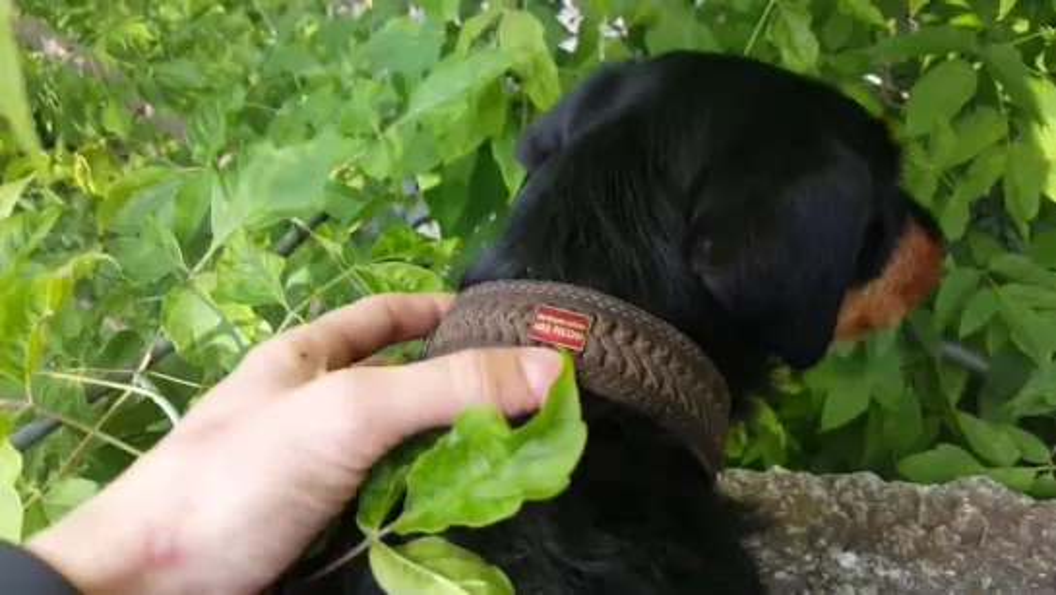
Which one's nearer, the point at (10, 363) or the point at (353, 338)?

The nearer one is the point at (10, 363).

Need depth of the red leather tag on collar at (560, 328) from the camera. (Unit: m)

Roughly 0.515 meters from the viewpoint.

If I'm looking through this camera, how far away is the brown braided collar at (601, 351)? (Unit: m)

Maybe 0.518 meters.

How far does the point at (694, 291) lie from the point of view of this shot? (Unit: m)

Looks like 0.571 meters.

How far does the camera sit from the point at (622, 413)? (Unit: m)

The camera is 0.542 meters from the point at (622, 413).

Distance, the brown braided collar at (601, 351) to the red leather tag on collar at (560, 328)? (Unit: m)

That's roughly 0.015 meters.

